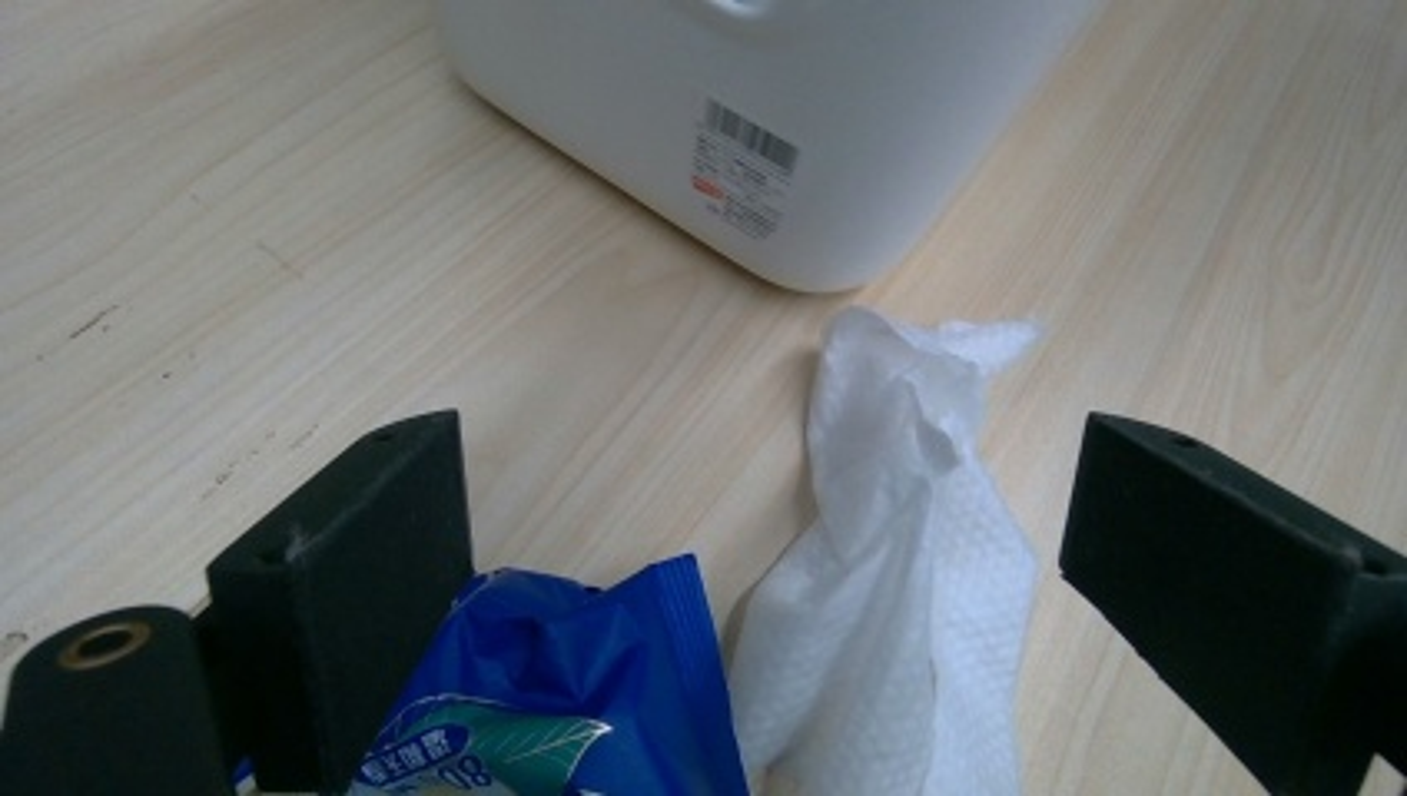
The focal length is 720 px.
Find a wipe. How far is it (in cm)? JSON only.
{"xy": [877, 655], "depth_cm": 15.5}
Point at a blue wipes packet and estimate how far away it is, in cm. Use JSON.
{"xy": [565, 698], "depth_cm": 11.2}
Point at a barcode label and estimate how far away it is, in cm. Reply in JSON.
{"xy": [725, 121], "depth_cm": 17.3}
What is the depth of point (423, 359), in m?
0.195
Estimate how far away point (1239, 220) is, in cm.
26.5
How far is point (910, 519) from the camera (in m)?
0.162
